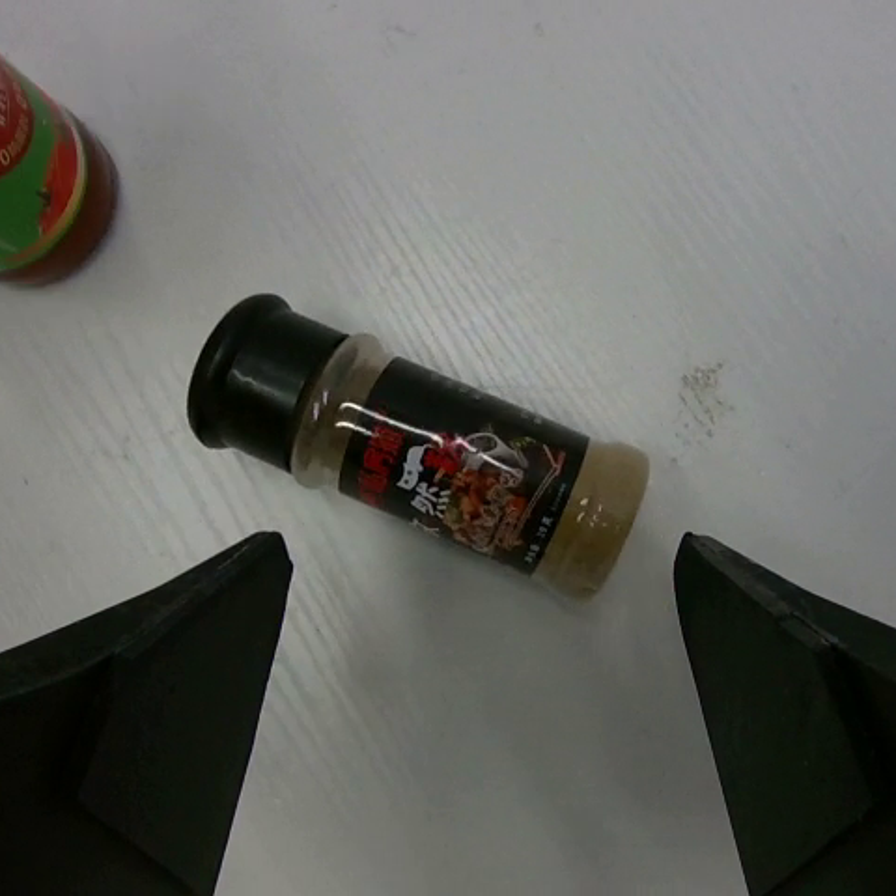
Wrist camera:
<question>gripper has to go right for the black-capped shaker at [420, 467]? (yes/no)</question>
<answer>no</answer>
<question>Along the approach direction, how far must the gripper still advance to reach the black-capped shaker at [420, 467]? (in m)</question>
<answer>approx. 0.021 m</answer>
